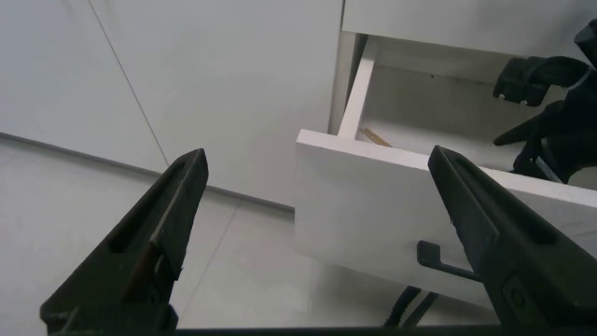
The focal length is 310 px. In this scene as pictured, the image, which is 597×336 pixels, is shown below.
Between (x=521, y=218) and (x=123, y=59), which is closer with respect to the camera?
(x=521, y=218)

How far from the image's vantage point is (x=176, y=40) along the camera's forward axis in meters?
0.440

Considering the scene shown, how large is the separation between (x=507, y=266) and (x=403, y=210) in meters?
0.194

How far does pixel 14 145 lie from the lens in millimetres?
849

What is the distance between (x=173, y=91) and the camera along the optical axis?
51.6 cm

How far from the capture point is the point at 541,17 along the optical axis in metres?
0.301

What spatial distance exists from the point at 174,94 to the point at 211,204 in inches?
11.57

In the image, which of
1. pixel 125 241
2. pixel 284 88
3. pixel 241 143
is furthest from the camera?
pixel 241 143

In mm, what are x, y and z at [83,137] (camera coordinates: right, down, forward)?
(-508, -85, 726)

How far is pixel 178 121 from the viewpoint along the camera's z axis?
1.876 feet

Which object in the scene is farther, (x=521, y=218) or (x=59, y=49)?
(x=59, y=49)

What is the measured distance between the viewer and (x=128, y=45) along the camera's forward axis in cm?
47.3

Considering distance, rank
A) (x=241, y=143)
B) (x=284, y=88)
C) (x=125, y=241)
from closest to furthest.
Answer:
1. (x=125, y=241)
2. (x=284, y=88)
3. (x=241, y=143)

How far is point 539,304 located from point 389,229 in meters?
0.230

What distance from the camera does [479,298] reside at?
348 millimetres

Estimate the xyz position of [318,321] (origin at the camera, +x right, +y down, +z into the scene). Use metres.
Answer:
(0.046, 0.295, 0.603)

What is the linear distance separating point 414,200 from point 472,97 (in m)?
0.406

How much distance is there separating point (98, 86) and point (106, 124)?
106 millimetres

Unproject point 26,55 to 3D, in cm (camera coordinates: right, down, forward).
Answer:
(-49.9, -21.9, 56.3)

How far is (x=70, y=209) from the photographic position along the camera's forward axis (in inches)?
28.65

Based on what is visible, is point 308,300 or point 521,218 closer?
point 521,218

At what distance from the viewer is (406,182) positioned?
24.4 cm

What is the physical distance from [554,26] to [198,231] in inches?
26.87
